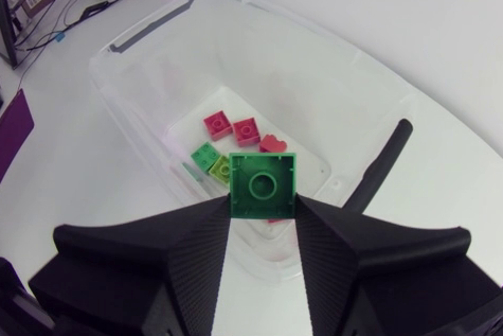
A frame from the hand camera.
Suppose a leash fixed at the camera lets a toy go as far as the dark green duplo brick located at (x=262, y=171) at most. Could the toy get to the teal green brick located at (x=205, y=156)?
No.
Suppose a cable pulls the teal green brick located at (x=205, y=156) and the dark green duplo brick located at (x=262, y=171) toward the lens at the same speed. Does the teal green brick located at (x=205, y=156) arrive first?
No.
